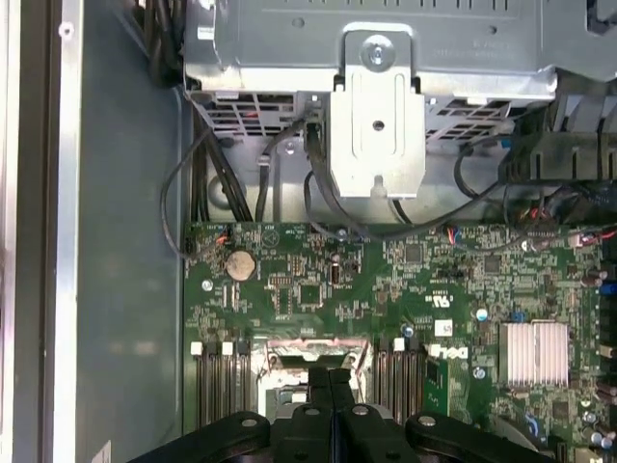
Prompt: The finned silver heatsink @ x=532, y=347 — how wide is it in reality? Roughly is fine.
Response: 5 centimeters

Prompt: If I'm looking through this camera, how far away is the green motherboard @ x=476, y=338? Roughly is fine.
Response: 27 centimeters

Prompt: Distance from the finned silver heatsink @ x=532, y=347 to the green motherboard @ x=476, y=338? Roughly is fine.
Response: 4 centimeters

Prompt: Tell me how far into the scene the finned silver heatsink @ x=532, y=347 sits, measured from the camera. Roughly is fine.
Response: 27 centimeters

